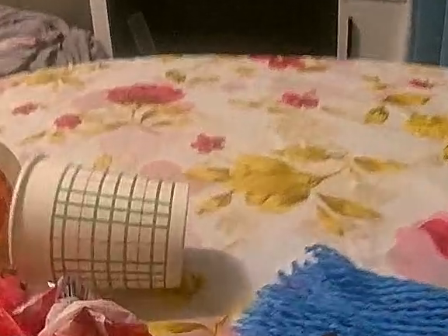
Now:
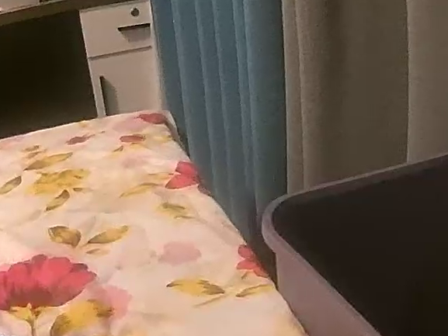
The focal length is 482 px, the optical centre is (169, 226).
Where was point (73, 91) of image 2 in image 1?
[312, 26]
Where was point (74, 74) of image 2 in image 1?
[316, 9]
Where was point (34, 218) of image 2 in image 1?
[438, 164]
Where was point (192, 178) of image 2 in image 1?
out of view
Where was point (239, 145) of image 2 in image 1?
out of view
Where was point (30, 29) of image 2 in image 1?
out of view
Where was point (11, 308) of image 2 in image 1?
out of view
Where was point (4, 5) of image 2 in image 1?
out of view
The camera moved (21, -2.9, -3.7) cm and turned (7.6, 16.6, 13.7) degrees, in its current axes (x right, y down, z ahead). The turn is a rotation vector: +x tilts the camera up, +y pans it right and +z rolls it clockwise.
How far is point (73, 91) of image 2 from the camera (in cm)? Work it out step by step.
Match in image 1: (312, 26)
Lens distortion: too large to triangulate
Estimated depth: about 146.4 cm
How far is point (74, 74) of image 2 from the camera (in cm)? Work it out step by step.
Match in image 1: (316, 9)
Lens distortion: too large to triangulate
Estimated depth: about 143.0 cm
